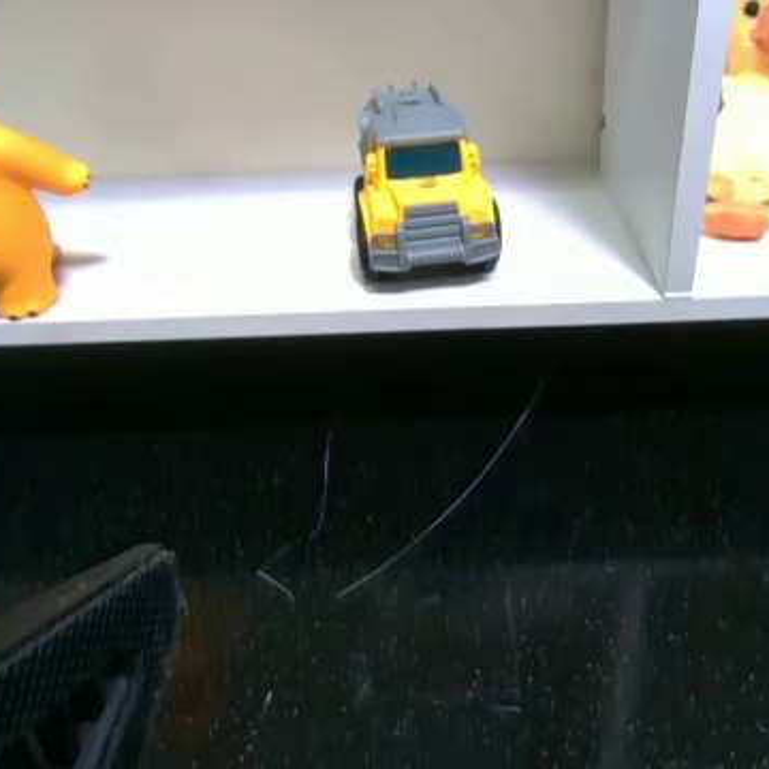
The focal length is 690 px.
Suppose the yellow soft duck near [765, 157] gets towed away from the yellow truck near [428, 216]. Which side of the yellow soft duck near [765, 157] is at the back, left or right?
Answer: left
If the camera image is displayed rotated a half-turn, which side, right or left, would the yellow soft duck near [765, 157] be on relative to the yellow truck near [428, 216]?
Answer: left
